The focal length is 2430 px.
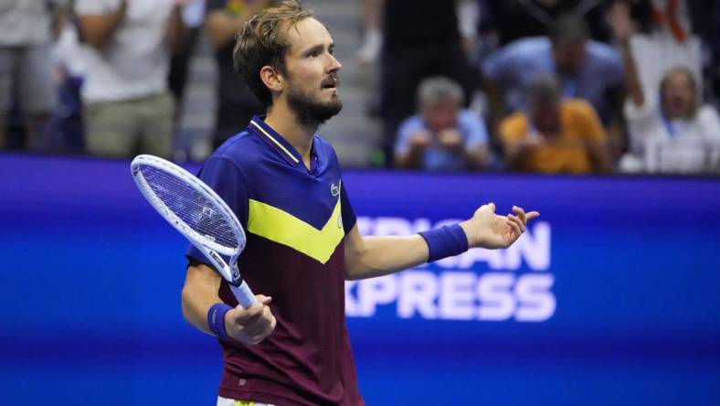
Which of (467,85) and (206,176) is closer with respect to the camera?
(206,176)

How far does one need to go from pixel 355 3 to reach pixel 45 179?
4318mm

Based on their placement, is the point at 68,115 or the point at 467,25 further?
the point at 467,25

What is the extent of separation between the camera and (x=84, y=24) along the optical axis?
1485 centimetres

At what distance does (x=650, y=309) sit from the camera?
1344cm

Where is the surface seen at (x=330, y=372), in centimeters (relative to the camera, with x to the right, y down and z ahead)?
(-10, 57, 817)

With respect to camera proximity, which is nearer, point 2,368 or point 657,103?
point 2,368

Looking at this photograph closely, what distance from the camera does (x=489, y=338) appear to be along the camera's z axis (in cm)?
1324

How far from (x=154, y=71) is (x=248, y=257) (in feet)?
23.5

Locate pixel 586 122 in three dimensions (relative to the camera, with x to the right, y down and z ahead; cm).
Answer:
(138, -49, 1488)

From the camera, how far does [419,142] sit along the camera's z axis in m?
14.0

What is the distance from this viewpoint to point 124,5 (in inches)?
588

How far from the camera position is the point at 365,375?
13.3m

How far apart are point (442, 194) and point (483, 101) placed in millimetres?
2218

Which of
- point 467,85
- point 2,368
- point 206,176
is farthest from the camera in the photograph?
point 467,85

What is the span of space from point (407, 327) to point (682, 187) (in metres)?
1.71

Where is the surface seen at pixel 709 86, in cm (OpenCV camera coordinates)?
(235, -78, 1634)

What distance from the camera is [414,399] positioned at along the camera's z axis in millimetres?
13266

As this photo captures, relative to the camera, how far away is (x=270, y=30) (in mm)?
8305

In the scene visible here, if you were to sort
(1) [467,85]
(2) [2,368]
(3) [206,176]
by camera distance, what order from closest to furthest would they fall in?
(3) [206,176] < (2) [2,368] < (1) [467,85]

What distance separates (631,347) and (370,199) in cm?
165

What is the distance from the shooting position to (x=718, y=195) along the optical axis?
13344 mm

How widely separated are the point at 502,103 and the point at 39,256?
377cm
